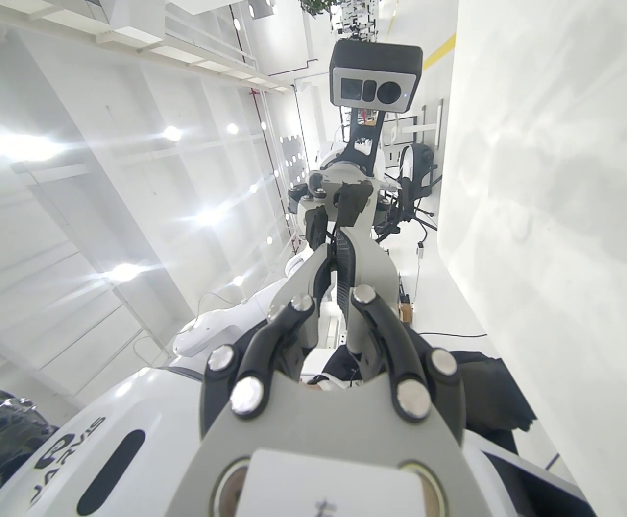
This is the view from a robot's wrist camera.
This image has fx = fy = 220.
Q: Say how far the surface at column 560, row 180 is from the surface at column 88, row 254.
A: 516.0 cm.
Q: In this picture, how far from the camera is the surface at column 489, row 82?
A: 28.1 cm.
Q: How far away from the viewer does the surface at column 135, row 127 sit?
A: 377.8 cm.
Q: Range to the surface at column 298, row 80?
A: 590.9 cm.
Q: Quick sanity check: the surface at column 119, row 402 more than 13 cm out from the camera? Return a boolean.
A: True
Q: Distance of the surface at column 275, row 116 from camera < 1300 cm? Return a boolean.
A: True
